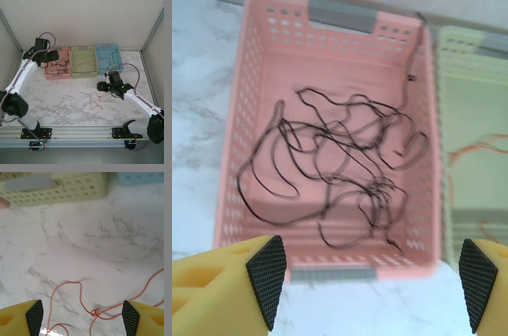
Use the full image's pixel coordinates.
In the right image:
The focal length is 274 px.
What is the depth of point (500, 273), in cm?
7.0
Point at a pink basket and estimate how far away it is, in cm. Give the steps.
Location: (242, 139)
Edges: (227, 128), (438, 147)
Apparent span = sqrt((438 - 227)**2 + (147 - 128)**2) = 212 px
Actual span ~ 21.3 cm
Distance from the camera = focal length * actual span / apparent span = 274 * 21.3 / 212 = 27.5 cm
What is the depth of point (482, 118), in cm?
41.7
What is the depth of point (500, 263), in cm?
7.3
